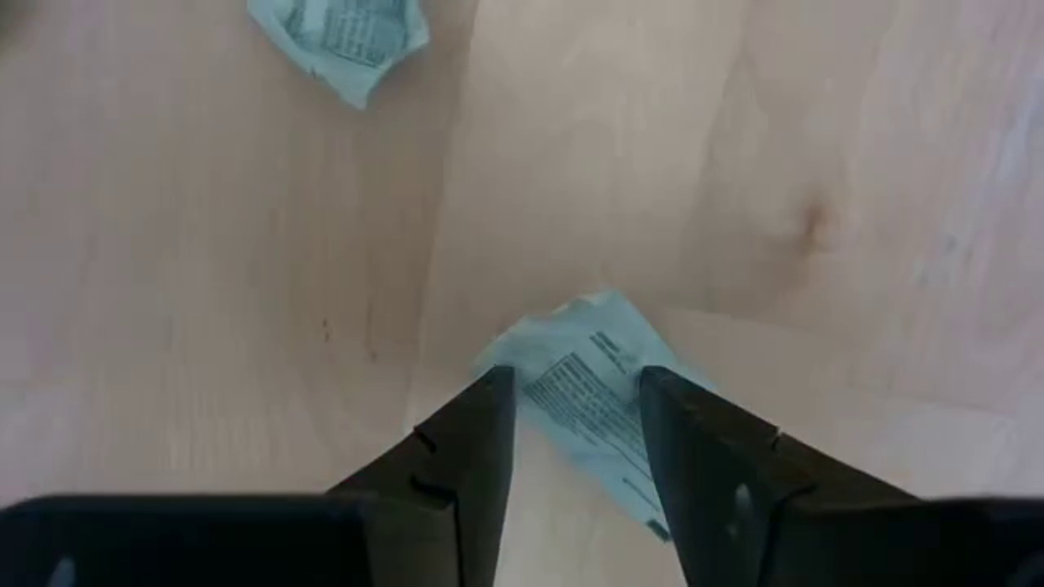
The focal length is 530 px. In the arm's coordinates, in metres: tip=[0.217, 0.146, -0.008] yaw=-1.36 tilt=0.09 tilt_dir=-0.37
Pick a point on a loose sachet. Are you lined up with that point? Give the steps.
Loose sachet: at (596, 392)
Spot straight below the gripper: (576, 386)
Gap right in the image ≈ 0.004 m
Gap up in the image ≈ -0.002 m
Image right, in the arm's axes = (cos(yaw), sin(yaw)) = (cos(-1.36), sin(-1.36)) = (0.209, -0.978)
Image up, in the arm's axes = (-sin(yaw), cos(yaw)) = (0.978, 0.209)
Move = gap right * image right + gap up * image up = 0.004 * (0.209, -0.978) + (-0.002) * (0.978, 0.209) = (-0.001, -0.004) m
Goal = tip + move = (0.217, 0.146) + (-0.001, -0.004) = (0.216, 0.142) m
Distance to move = sqrt((-0.001)^2 + (-0.004)^2) = 0.004 m
Lined up (within 0.02 m)? 0.004 < 0.02, so yes
